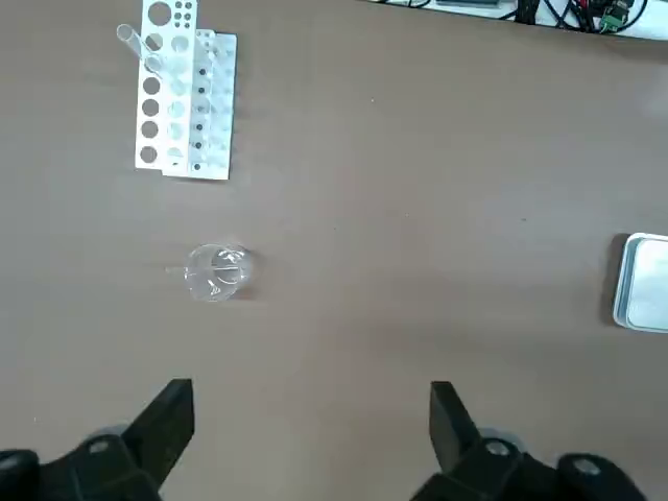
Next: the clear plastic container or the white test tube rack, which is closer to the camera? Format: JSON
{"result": "white test tube rack"}
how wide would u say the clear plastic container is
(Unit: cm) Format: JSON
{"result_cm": 11.1}
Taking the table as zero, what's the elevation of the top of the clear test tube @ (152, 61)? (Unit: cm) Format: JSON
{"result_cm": 14.8}
